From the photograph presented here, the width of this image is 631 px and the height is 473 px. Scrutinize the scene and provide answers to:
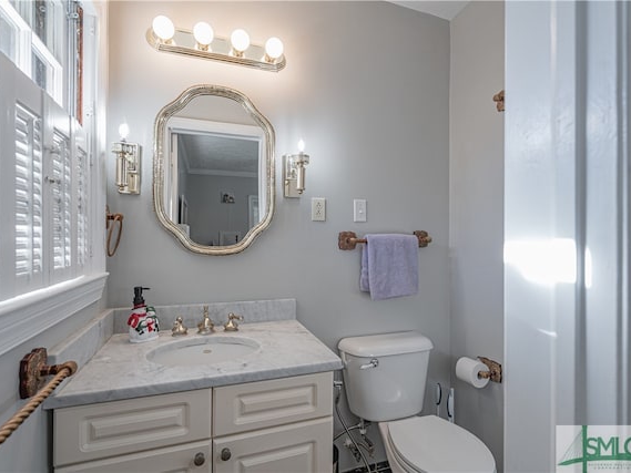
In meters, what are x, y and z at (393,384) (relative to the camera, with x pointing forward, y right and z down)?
(1.56, 0.35, 0.67)

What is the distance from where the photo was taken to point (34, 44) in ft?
2.88

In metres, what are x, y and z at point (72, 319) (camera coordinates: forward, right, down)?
(1.01, -0.72, 0.24)

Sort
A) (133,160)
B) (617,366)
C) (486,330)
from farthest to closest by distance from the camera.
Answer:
(486,330) → (133,160) → (617,366)

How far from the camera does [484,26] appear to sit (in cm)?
170

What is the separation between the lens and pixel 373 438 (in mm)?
1747

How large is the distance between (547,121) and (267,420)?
102 centimetres

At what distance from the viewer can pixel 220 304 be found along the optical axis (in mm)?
1493

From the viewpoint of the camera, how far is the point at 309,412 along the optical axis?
3.54 ft

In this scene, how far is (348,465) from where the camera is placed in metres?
1.68

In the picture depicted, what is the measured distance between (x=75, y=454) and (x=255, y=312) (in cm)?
78

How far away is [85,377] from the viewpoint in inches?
37.6

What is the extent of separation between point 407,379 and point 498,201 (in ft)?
3.03

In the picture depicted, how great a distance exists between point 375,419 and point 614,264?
143cm

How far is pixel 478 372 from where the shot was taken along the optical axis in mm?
1591

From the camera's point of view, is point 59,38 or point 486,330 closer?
point 59,38

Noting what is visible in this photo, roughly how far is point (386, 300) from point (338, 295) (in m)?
0.27

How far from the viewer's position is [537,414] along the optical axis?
0.42 meters

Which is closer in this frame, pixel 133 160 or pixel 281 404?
pixel 281 404

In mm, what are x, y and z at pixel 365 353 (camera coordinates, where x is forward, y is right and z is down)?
(1529, 221, 522)

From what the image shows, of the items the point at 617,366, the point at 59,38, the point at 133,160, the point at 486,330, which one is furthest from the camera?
the point at 486,330

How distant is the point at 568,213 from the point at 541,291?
99 mm
